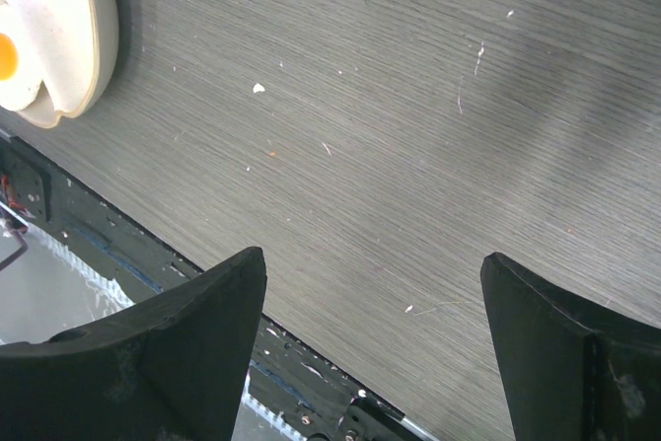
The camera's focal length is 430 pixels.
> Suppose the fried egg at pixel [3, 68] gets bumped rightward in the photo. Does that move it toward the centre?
yes
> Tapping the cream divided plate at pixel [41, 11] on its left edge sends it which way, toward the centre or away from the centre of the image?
toward the centre
